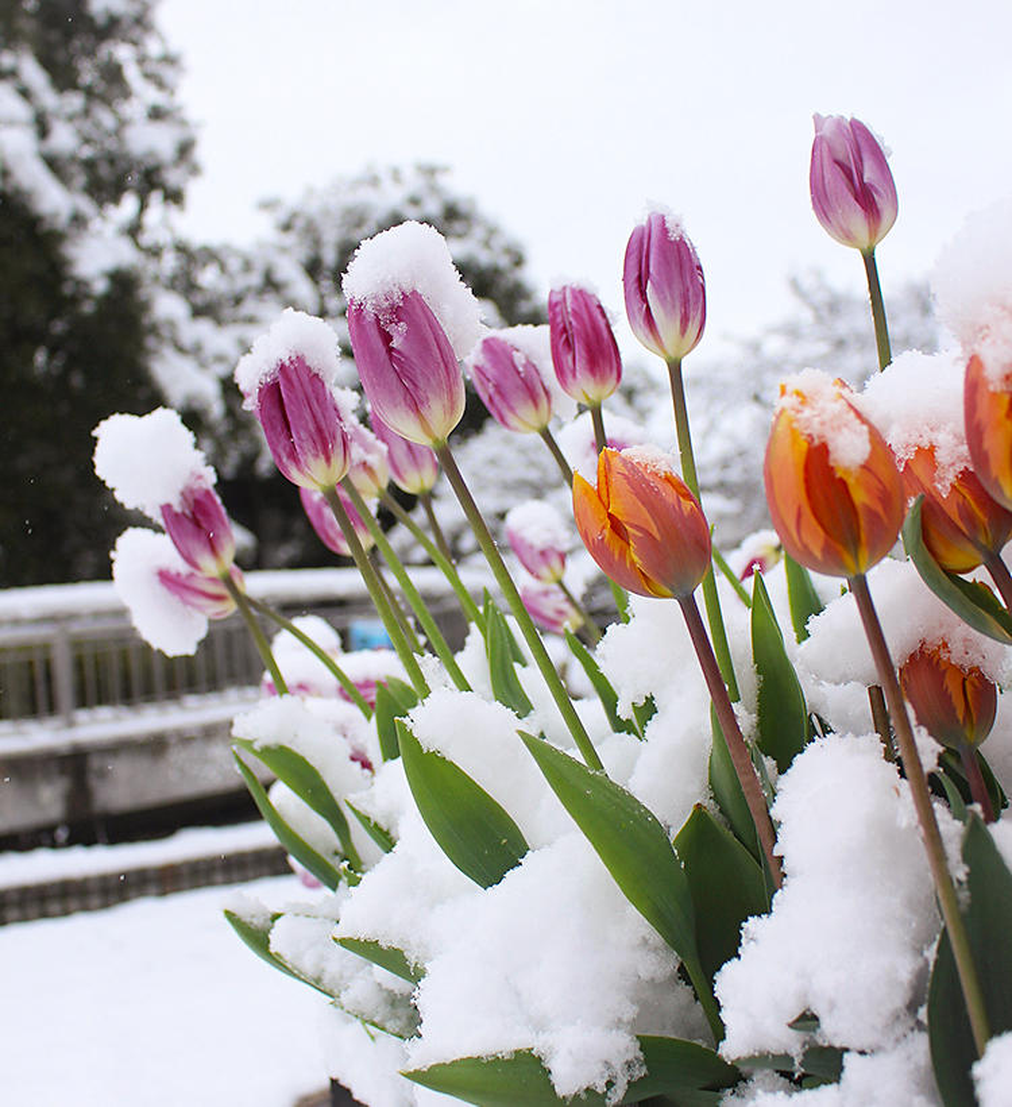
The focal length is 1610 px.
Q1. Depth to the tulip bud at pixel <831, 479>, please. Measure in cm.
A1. I'd estimate 46.2cm.

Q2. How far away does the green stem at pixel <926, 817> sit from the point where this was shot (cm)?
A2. Maybe 45.8cm.

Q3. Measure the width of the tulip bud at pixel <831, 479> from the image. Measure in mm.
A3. 38mm wide.

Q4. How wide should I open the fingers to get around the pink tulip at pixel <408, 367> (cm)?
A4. roughly 3.6cm

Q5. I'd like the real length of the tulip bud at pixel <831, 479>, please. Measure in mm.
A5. Roughly 60mm.

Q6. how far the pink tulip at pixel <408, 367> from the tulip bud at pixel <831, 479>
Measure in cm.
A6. Best guess: 18.7cm.

